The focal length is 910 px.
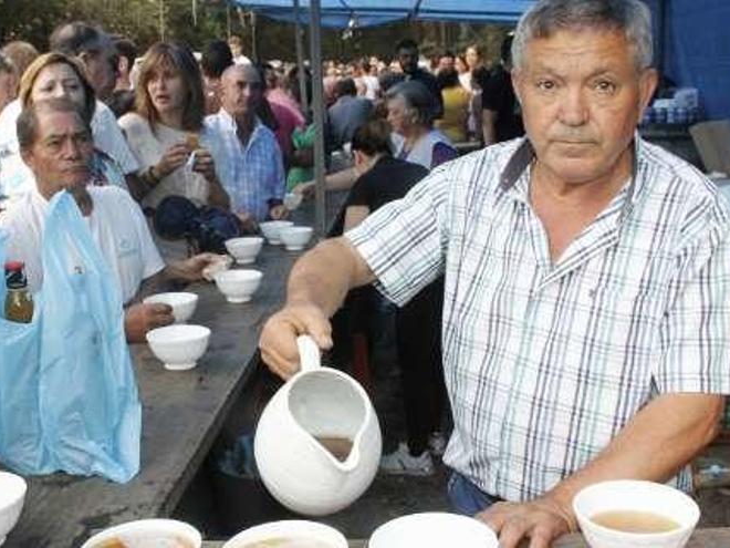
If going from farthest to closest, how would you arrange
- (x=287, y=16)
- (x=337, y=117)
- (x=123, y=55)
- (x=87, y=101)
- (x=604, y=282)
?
(x=287, y=16) > (x=337, y=117) > (x=123, y=55) > (x=87, y=101) > (x=604, y=282)

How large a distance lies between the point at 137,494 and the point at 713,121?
607 centimetres

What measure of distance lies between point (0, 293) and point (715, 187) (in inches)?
55.1

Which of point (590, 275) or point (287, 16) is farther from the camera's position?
point (287, 16)

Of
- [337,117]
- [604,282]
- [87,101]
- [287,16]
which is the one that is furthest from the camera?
[287,16]

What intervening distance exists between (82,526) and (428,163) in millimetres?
3888

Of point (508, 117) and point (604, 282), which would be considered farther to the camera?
point (508, 117)

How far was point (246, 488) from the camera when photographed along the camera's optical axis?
3.05 m

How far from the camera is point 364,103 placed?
8.37 meters

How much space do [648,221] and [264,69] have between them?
9170 mm

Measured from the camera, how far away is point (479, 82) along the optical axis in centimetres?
1346

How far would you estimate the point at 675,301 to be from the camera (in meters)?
1.65

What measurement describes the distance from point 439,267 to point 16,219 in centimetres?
146

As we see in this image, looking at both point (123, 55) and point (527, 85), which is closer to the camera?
point (527, 85)

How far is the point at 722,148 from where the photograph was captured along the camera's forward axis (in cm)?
642

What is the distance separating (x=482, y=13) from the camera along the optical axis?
1126 cm

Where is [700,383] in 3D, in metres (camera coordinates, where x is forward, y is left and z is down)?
(1.58, -0.57, 0.19)

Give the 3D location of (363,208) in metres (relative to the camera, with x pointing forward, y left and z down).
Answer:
(4.53, 0.01, -0.33)

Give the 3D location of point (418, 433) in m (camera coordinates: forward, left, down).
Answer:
(4.57, -0.27, 0.80)

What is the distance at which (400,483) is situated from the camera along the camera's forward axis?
438 cm

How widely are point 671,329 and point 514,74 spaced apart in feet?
1.85

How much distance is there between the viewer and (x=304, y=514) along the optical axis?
4.68 ft

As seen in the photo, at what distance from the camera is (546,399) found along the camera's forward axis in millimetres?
1753
